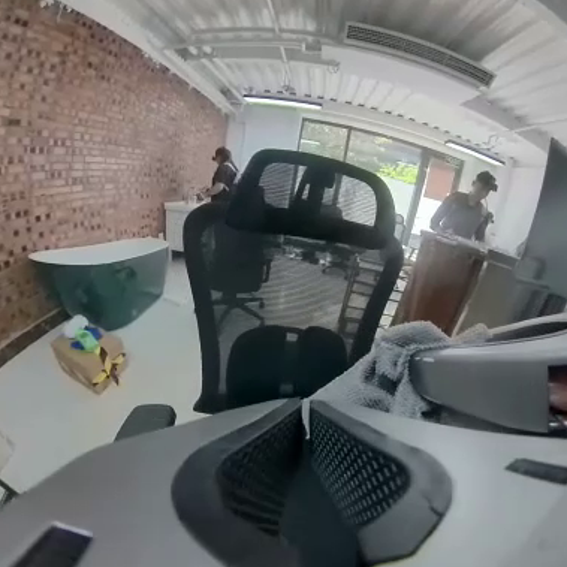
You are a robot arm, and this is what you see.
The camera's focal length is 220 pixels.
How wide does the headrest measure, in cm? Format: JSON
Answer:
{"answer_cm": 16.0}
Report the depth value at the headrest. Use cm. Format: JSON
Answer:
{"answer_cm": 40.0}
